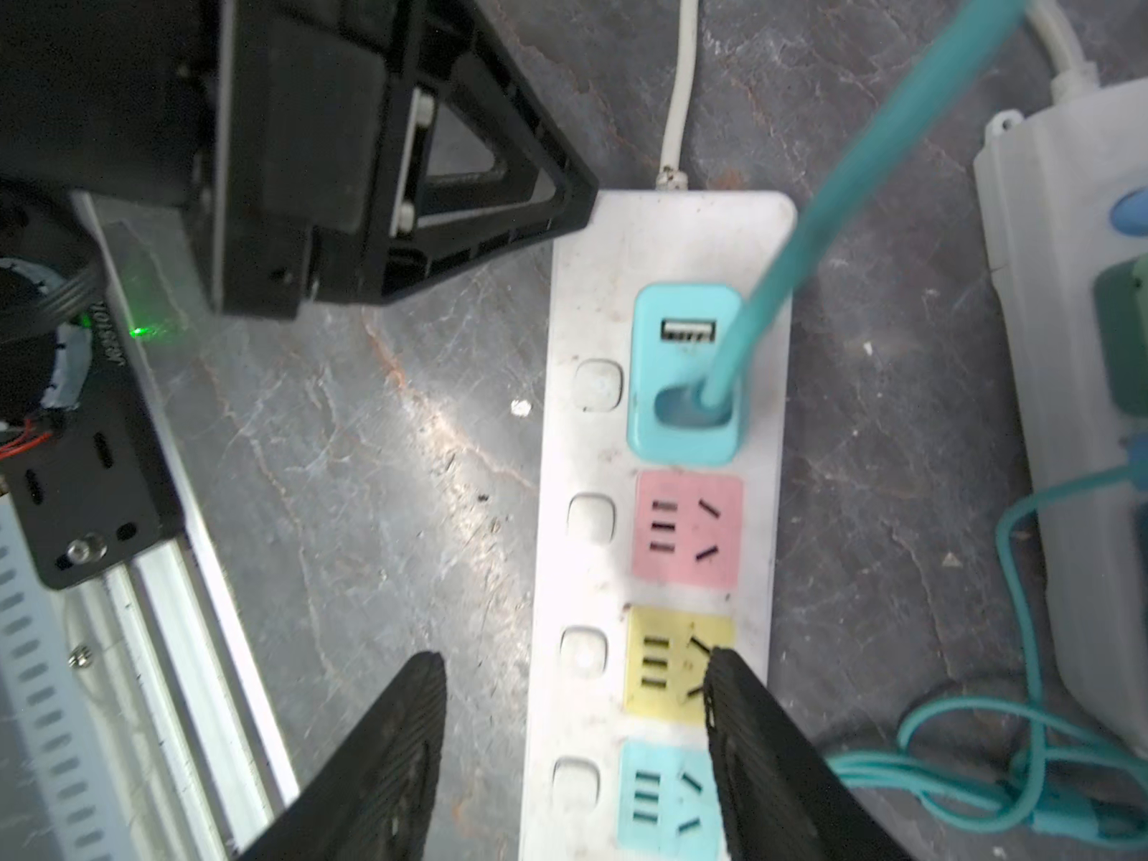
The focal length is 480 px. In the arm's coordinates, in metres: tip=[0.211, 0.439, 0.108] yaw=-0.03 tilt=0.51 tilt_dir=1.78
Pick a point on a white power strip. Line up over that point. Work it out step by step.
White power strip: at (585, 447)
Spot straight below the gripper: (596, 579)
Offset right in the picture: about -0.004 m
Offset up in the picture: about 0.042 m
Picture right, in the arm's axes = (cos(yaw), sin(yaw)) = (cos(-0.03), sin(-0.03)) = (1.000, -0.030)
Picture up, in the arm's axes = (-sin(yaw), cos(yaw)) = (0.030, 1.000)
Move = offset right * picture right + offset up * picture up = -0.004 * (1.000, -0.030) + 0.042 * (0.030, 1.000) = (-0.003, 0.042) m
Goal = tip + move = (0.211, 0.439) + (-0.003, 0.042) = (0.208, 0.481) m
Length of the move = sqrt((-0.003)^2 + 0.042^2) = 0.042 m
Lined up before moving (within 0.02 m)? 0.042 >= 0.02, so no
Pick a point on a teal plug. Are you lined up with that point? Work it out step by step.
Teal plug: at (686, 374)
Spot straight below the gripper: (596, 579)
Offset right in the picture: about 0.024 m
Offset up in the picture: about 0.060 m
Picture right, in the arm's axes = (cos(yaw), sin(yaw)) = (cos(-0.03), sin(-0.03)) = (1.000, -0.030)
Picture up, in the arm's axes = (-sin(yaw), cos(yaw)) = (0.030, 1.000)
Move = offset right * picture right + offset up * picture up = 0.024 * (1.000, -0.030) + 0.060 * (0.030, 1.000) = (0.026, 0.059) m
Goal = tip + move = (0.211, 0.439) + (0.026, 0.059) = (0.237, 0.498) m
Length of the move = sqrt(0.026^2 + 0.059^2) = 0.064 m
Lined up (within 0.02 m)? 0.064 >= 0.02, so no
